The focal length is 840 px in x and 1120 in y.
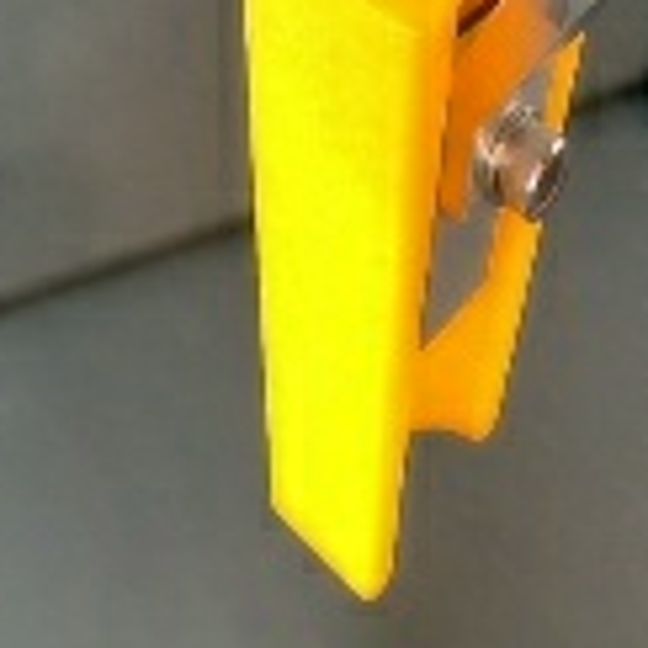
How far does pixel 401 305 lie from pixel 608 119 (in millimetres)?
252

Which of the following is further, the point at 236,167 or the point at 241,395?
the point at 236,167

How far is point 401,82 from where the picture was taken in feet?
0.345

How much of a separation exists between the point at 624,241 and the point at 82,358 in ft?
0.662

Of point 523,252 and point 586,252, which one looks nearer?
point 523,252

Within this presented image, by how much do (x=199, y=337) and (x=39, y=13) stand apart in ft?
0.324

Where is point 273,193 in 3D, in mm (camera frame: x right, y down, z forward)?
(-8, -15, 131)

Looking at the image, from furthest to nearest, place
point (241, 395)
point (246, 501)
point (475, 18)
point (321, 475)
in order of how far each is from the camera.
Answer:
point (241, 395) → point (246, 501) → point (321, 475) → point (475, 18)

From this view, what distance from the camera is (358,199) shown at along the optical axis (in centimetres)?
11.9

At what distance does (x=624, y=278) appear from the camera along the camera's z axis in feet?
1.002

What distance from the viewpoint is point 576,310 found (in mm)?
299

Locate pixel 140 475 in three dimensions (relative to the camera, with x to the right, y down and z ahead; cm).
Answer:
(-6.0, 3.7, 27.0)

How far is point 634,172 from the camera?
1.089ft

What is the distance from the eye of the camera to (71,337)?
0.980 feet

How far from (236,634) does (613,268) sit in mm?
170

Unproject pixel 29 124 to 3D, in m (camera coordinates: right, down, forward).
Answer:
(-0.102, -0.052, 0.294)

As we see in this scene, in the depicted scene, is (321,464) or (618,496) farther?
(618,496)

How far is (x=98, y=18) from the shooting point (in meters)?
0.295

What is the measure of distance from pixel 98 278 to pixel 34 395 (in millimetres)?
41

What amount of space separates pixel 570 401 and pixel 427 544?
0.065 meters

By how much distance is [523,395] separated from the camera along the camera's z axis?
281mm

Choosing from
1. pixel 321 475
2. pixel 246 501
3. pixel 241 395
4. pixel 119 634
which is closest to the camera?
pixel 321 475

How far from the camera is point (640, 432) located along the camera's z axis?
27.3 cm
